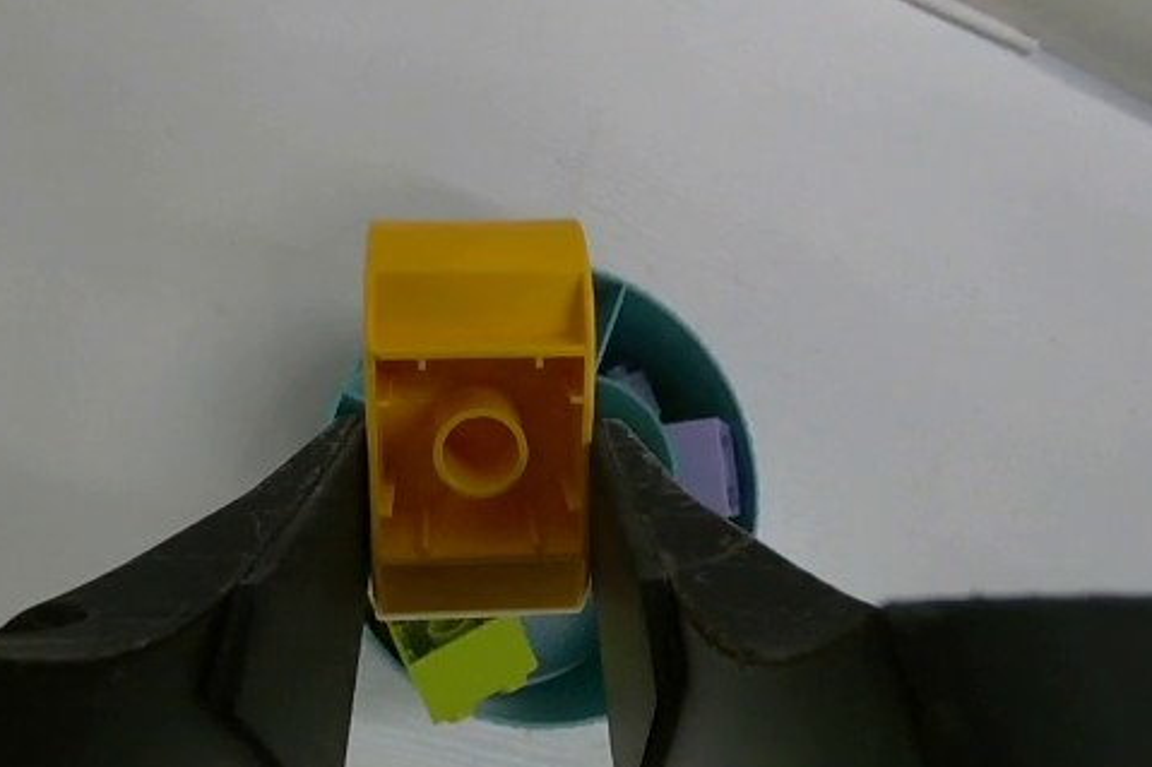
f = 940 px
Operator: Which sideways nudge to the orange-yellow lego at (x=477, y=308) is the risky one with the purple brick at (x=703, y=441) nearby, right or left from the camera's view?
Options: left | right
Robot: right
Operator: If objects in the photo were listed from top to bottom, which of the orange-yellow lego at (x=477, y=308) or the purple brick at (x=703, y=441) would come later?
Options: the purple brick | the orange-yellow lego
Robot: the purple brick
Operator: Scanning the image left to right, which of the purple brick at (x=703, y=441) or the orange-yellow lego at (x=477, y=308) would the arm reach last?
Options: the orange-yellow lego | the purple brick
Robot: the purple brick
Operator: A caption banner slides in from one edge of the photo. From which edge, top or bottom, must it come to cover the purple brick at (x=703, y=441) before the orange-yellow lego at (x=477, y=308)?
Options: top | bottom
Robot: bottom
